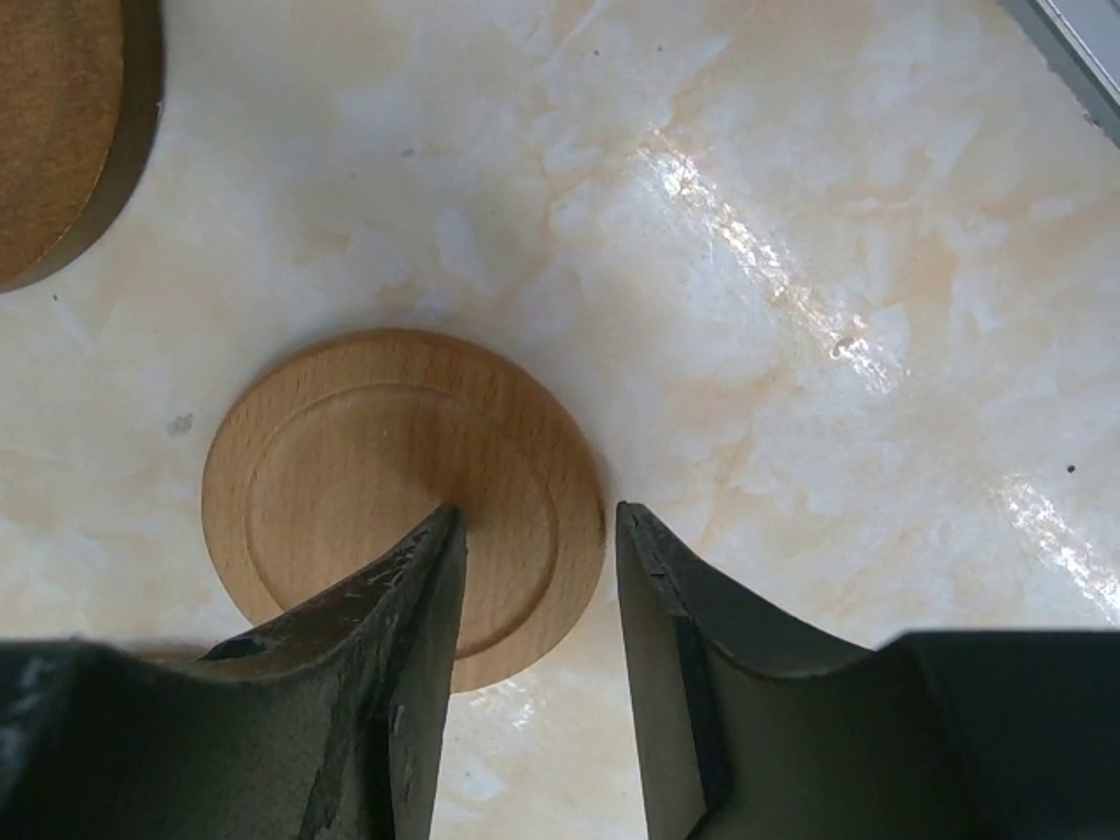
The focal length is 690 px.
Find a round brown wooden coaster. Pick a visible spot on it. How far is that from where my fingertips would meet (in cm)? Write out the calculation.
Where the fingertips would meet: at (542, 519), depth ≈ 14.9 cm
Round brown wooden coaster: at (391, 424), depth ≈ 14.5 cm
Forward = object depth - fingertip depth = 14.5 - 14.9 = -0.4 cm
Right of the fingertips ≈ -3.2 cm
Down from the fingertips ≈ -2.0 cm
Distance = √(forward² + right² + down²) = √((-0.4)² + (-3.2)² + (-2.0)²) = 3.8 cm
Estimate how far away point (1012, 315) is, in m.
0.142
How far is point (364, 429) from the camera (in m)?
0.145
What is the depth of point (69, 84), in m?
0.121
